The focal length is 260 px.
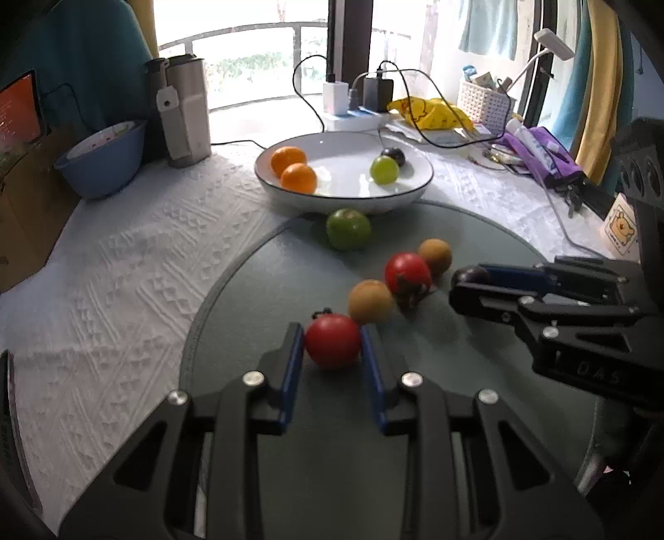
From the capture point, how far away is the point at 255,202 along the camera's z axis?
234mm

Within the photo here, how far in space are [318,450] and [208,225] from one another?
7.80 inches

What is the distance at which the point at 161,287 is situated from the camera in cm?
16.1

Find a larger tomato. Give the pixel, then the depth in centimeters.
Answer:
(408, 273), 13.9 centimeters

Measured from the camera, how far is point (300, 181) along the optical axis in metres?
0.200

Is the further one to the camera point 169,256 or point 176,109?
point 176,109

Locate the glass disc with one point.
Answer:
(291, 436)

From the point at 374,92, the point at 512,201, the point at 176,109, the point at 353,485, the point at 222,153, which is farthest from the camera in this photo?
the point at 374,92

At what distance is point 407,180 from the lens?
9.78 inches

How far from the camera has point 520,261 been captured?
0.602ft

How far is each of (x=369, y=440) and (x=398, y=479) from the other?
27mm

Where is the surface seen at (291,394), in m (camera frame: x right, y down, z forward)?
(-0.013, 0.044, 0.081)

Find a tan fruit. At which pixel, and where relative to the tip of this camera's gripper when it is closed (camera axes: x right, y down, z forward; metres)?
(370, 301), offset (0.022, -0.017, 0.000)

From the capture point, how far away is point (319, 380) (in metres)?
0.124

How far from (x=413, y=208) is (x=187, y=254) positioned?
206 mm

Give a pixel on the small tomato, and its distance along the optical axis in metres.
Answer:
(333, 340), 0.111 metres

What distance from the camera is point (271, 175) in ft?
0.757

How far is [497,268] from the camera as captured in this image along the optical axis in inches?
5.42

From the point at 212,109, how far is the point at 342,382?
6.247ft

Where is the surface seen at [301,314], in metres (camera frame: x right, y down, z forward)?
(-0.017, 0.028, 0.151)
